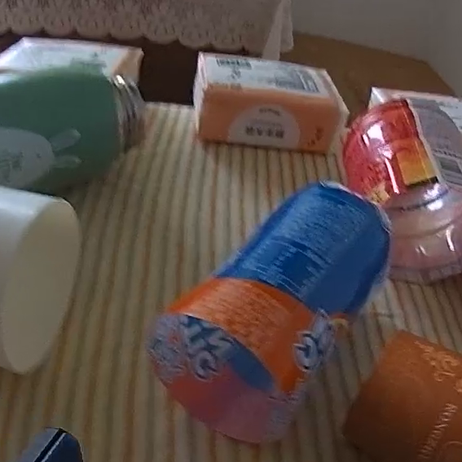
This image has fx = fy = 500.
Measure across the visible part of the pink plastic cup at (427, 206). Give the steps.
True span ≈ 12.2 cm
Edges: (376, 103), (460, 274)
Span in the image = √((460 − 376)² + (274 − 103)²) = 191 px
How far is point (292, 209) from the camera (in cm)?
23.2
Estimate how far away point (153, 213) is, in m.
0.300
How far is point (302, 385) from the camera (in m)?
0.182
